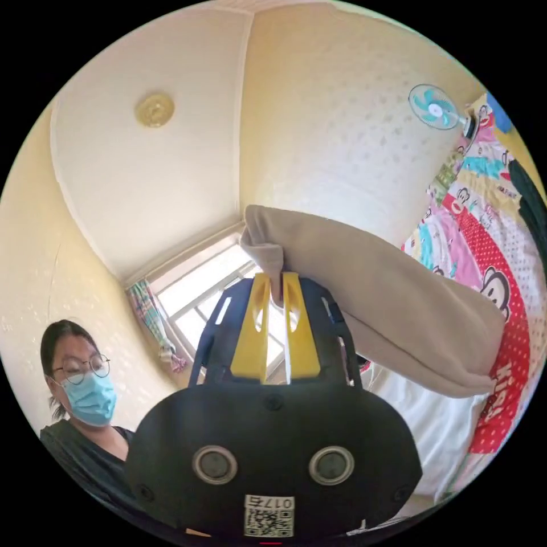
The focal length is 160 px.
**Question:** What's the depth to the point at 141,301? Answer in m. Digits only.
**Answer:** 1.976

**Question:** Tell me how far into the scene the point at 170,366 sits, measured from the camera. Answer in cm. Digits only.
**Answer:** 176.3

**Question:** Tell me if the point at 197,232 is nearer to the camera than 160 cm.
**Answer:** No

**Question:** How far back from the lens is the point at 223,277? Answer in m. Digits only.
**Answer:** 3.069

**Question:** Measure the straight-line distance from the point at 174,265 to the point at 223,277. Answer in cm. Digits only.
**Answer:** 98.4

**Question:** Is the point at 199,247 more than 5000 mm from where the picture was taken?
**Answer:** No

